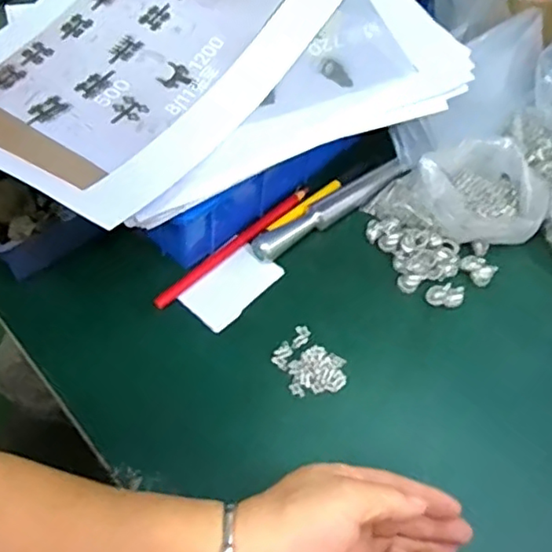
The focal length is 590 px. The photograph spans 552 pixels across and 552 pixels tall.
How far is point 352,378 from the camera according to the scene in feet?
1.403

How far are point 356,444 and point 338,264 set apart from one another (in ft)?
0.471

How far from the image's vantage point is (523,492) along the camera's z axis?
39.9cm

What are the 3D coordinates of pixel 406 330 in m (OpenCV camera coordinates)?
(0.096, 0.041, 0.453)

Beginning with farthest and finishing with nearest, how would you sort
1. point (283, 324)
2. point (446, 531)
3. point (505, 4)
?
1. point (505, 4)
2. point (283, 324)
3. point (446, 531)

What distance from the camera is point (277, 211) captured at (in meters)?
0.496

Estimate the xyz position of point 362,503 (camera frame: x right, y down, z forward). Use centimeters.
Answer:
(4.3, 11.4, 30.7)

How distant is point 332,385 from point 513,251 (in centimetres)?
19.5

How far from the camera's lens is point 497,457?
411 millimetres

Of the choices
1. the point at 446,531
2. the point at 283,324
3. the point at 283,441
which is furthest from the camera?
the point at 283,324

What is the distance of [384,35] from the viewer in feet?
1.525

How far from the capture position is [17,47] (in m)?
0.439

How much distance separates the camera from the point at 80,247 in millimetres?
460

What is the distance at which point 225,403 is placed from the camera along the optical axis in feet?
1.366

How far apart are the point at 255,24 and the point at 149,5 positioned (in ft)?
0.291

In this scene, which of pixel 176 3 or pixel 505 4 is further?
pixel 505 4

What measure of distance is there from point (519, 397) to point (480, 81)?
27.3 cm

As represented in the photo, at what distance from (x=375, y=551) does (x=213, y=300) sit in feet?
0.661

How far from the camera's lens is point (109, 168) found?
1.249 feet

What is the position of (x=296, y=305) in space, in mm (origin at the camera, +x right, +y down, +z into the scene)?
(15, 22, 455)

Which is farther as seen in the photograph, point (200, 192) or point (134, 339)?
point (134, 339)

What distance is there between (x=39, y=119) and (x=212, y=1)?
17.5 cm

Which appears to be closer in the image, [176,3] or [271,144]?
[271,144]
